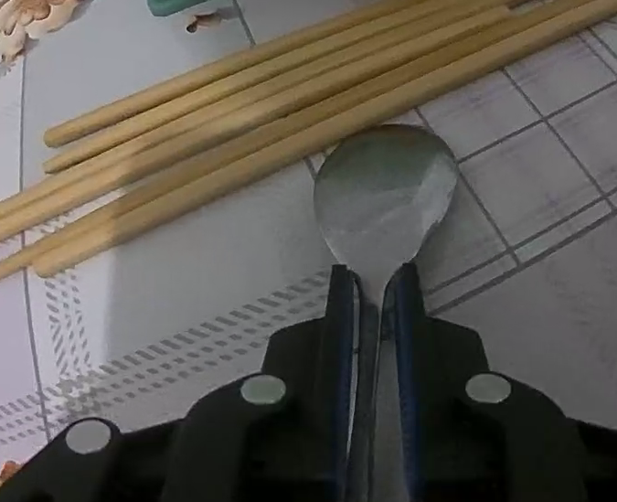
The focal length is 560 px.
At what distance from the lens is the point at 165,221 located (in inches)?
6.35

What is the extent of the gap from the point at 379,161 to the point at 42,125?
0.441 ft

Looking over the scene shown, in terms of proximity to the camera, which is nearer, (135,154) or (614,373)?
(614,373)

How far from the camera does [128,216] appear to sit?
0.163 meters

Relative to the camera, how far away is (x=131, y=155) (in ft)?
0.562

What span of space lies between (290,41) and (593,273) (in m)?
0.117

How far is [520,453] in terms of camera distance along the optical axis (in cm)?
6.7

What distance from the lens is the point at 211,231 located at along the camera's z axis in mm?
156

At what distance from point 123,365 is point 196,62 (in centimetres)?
10.7

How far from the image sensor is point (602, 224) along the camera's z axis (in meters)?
0.126

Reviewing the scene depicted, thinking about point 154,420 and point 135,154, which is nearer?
point 154,420

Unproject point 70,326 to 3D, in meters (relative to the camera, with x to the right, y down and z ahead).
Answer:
(-0.070, 0.024, 0.154)

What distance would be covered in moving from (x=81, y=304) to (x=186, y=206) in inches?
1.71

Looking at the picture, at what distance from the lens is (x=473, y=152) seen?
0.145 meters

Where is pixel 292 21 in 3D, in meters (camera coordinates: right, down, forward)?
(-0.006, -0.079, 0.184)

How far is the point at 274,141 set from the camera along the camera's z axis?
0.527 feet

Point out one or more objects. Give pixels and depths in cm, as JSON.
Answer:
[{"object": "metal spoon", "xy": [381, 195], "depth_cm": 14.1}, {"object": "chopsticks", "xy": [332, 85], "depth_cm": 16.1}]

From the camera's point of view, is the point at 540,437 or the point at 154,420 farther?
the point at 154,420
